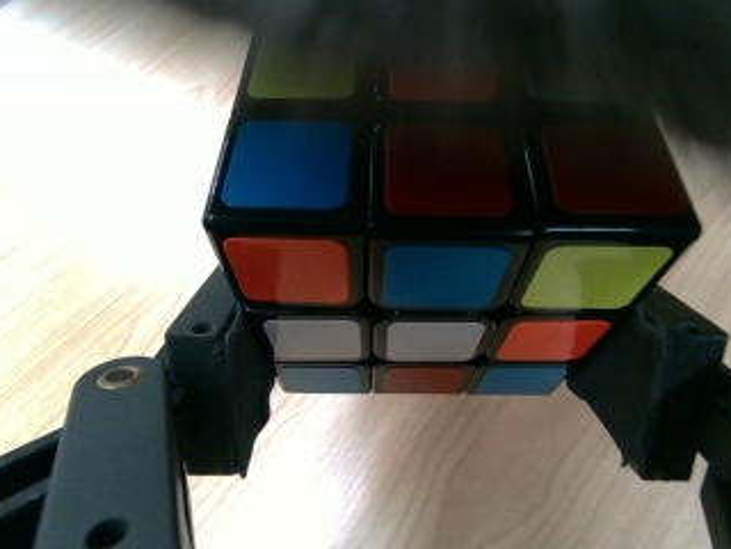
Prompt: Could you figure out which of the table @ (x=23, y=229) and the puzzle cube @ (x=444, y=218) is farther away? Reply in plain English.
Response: The more distant is the table.

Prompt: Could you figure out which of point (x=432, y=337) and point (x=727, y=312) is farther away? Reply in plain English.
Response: The more distant is point (x=727, y=312).

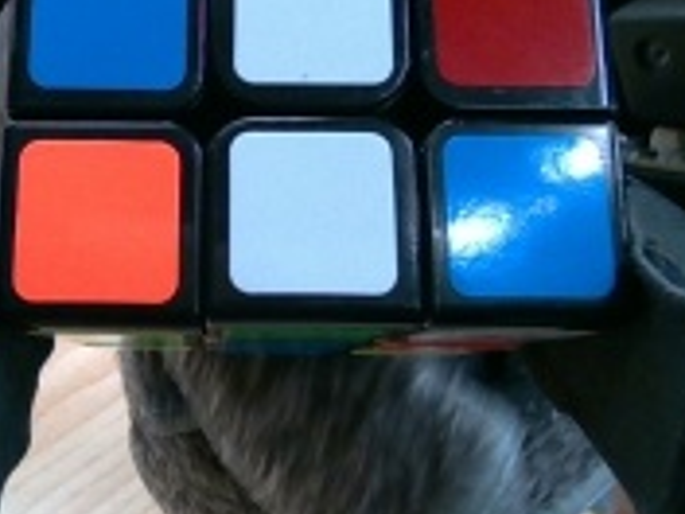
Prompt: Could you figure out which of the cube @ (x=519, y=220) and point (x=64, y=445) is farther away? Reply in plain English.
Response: The more distant is point (x=64, y=445).

